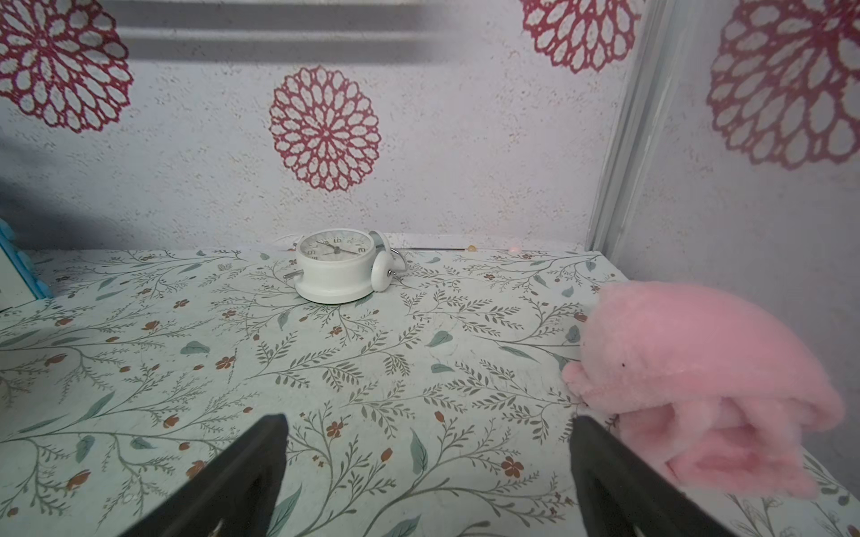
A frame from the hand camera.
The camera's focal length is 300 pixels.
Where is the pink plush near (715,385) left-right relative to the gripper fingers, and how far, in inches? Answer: 6 inches right.
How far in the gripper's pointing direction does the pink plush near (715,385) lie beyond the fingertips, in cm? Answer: The pink plush near (715,385) is 6 centimetres ahead.
